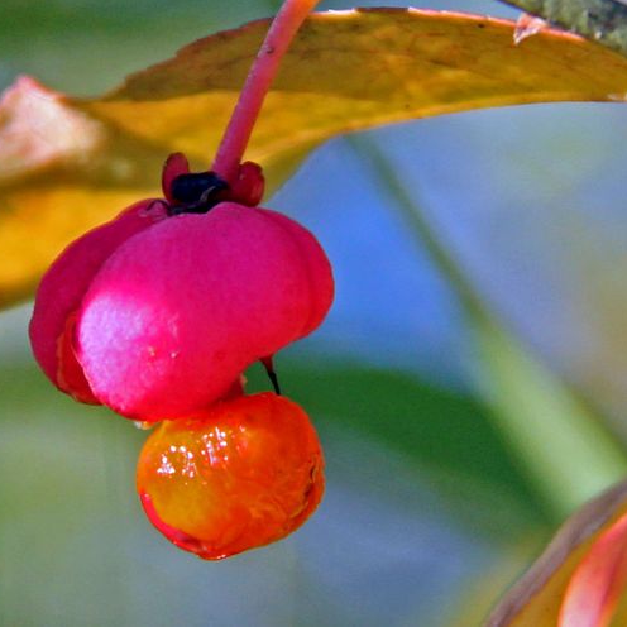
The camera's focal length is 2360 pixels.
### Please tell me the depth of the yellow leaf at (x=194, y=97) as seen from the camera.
10.6 centimeters

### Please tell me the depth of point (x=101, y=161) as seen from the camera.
10.9 centimeters

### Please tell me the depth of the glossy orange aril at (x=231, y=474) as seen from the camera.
9.3 centimeters

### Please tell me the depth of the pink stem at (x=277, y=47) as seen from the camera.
9.3 centimeters

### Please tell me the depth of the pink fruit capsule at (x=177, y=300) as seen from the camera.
9.0 centimeters

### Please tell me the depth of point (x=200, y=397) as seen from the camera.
9.2 centimeters

